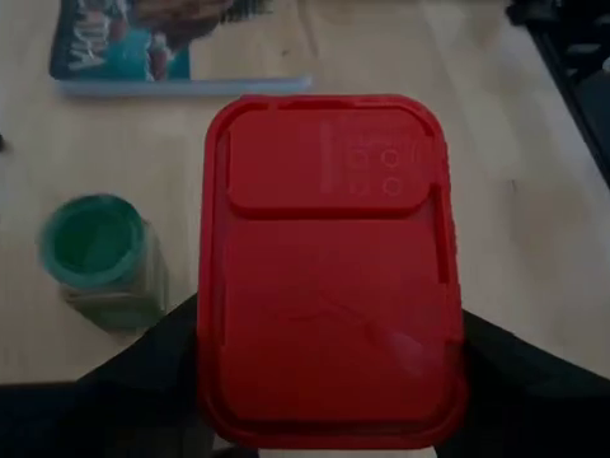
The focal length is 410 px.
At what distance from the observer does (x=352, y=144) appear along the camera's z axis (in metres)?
0.076

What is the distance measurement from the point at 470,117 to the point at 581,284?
0.521 feet

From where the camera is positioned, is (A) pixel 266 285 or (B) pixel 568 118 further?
(B) pixel 568 118

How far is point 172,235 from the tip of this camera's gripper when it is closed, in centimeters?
18.8

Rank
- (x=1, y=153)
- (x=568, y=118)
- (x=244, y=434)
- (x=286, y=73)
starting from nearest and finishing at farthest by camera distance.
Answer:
(x=244, y=434) → (x=1, y=153) → (x=286, y=73) → (x=568, y=118)

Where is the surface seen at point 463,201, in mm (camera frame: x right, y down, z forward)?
(123, -21, 328)

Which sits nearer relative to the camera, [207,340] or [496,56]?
[207,340]

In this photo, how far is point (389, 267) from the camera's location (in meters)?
0.072

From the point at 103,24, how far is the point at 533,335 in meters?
0.397

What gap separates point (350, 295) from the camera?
70 millimetres

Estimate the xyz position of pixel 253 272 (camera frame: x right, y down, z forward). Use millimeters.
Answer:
(-9, 8, 71)

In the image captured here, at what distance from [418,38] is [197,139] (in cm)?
23.5

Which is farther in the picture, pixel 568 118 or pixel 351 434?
pixel 568 118

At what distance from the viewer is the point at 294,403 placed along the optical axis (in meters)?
0.066

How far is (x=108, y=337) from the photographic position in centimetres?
24.0

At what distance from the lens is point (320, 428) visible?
2.62 inches

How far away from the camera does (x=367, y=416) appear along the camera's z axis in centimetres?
6.5

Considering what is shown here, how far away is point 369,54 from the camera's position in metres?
0.373

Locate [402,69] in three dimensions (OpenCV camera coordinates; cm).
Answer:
(8.6, -14.2, 37.3)

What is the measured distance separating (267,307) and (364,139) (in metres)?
0.035

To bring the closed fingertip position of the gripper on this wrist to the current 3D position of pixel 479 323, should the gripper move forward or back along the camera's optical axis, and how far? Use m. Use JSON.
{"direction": "back", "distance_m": 0.027}

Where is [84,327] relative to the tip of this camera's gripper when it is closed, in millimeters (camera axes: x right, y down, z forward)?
(-137, 39, 130)

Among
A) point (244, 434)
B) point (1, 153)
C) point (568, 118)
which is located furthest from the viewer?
point (568, 118)

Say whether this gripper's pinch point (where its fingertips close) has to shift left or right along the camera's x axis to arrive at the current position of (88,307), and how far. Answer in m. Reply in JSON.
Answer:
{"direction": "left", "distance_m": 0.099}

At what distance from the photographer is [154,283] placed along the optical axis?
0.197m

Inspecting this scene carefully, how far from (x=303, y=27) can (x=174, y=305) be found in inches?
10.14

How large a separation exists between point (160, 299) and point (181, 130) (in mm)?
142
